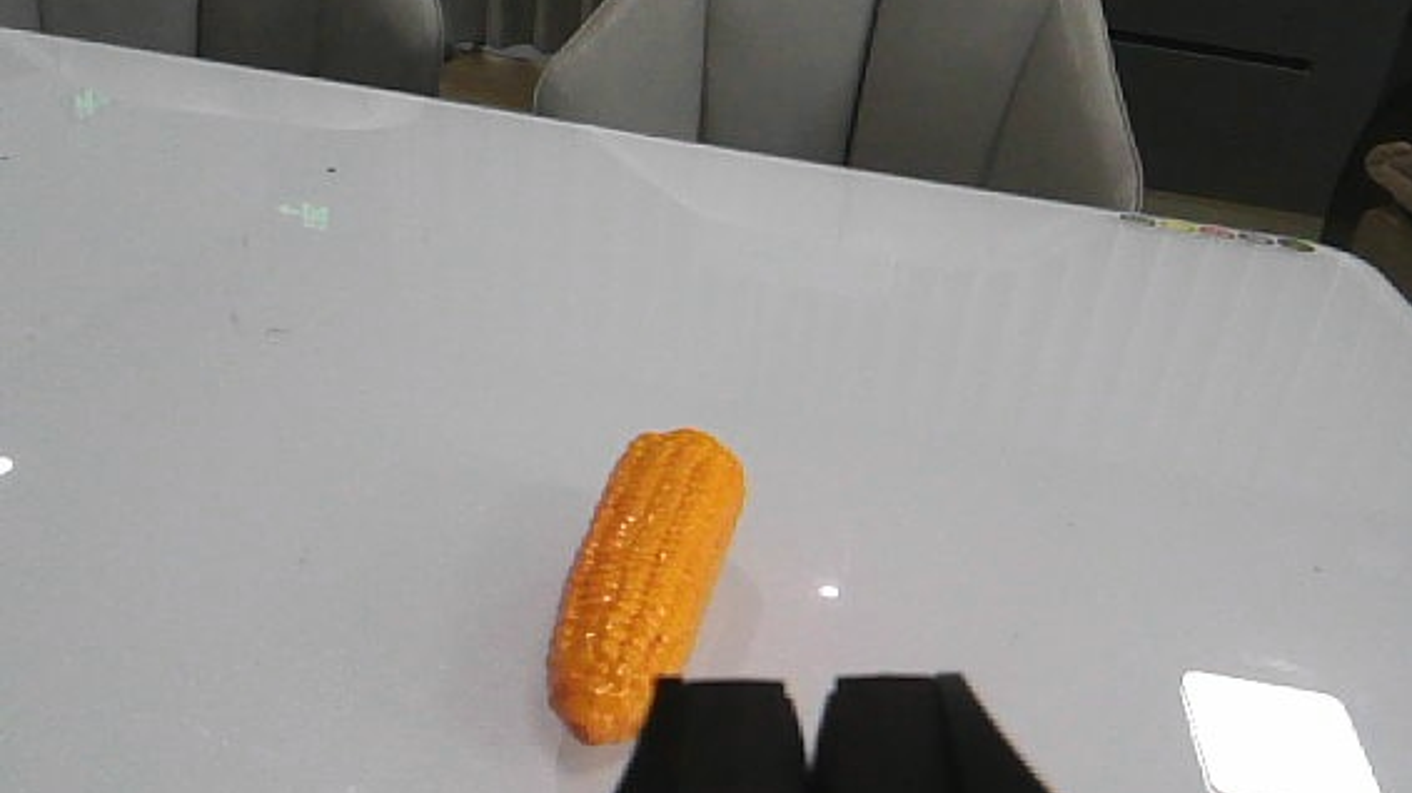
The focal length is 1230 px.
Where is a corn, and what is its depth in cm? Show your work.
Location: (642, 582)
Endpoints: (575, 563), (707, 609)
Apparent size = sqrt((707 - 575)^2 + (609 - 563)^2) = 140 px
Physical size: about 4.2 cm
Distance from the camera = focal length * physical size / apparent size = 1230 * 4.2 / 140 = 36.9 cm
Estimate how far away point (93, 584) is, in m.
0.378
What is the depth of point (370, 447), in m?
0.469
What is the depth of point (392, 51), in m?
1.056
